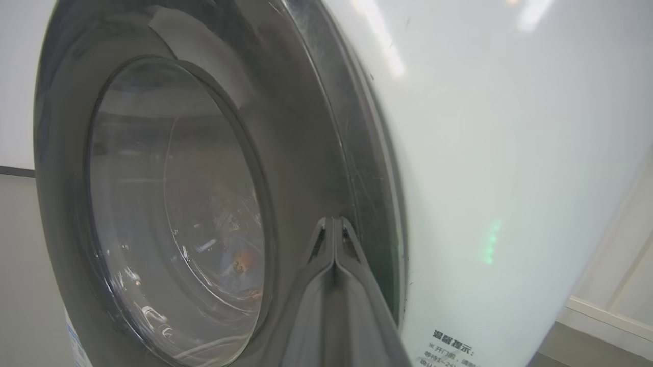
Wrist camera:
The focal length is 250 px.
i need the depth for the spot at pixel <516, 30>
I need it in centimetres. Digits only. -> 8.2
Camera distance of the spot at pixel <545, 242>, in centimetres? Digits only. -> 8.2
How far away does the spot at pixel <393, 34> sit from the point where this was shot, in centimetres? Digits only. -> 9.8
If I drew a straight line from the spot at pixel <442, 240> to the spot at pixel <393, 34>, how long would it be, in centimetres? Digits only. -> 8.3
